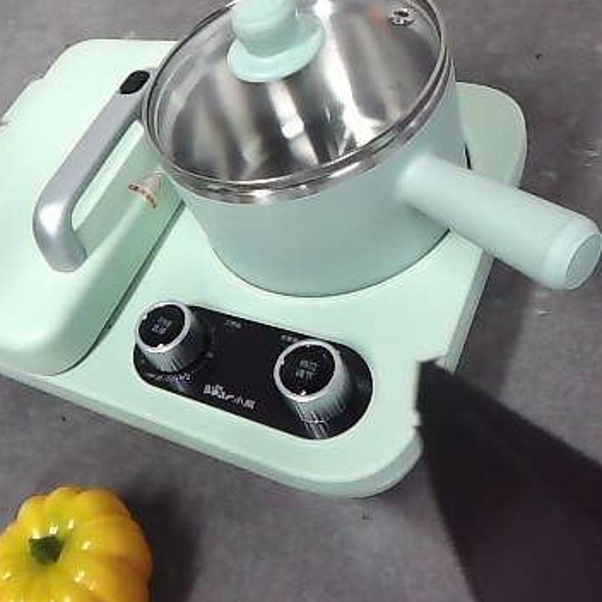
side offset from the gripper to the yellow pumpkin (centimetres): left 6
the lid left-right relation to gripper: right
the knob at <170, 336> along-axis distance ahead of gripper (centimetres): 24
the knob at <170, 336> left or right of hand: left
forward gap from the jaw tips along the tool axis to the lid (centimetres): 26
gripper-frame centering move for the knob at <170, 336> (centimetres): left 1, down 14
